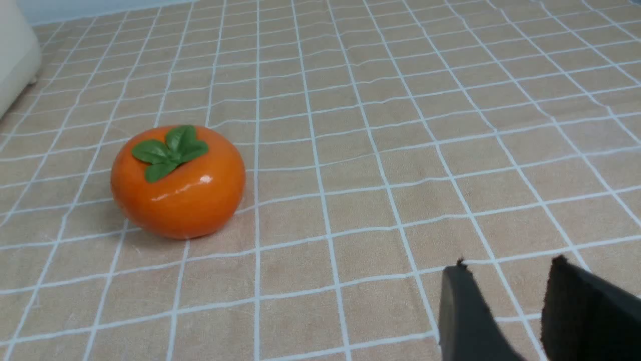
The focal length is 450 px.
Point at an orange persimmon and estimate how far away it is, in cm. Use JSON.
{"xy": [179, 167], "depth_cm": 28.4}
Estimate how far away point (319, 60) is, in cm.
49.0
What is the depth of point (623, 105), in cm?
36.8
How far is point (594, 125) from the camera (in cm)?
35.4
